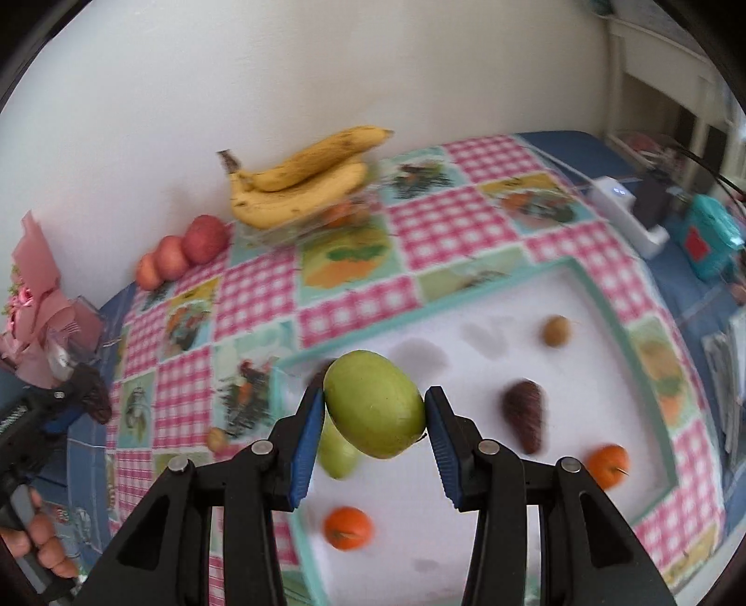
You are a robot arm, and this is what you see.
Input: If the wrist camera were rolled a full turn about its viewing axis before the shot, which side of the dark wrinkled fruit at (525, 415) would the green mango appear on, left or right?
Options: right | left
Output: left
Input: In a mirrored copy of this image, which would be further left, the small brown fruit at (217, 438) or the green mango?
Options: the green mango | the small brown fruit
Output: the green mango
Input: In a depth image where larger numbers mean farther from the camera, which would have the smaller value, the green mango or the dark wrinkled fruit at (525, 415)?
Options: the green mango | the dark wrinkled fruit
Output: the green mango
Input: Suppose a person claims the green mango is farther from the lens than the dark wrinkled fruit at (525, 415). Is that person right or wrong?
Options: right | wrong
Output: wrong
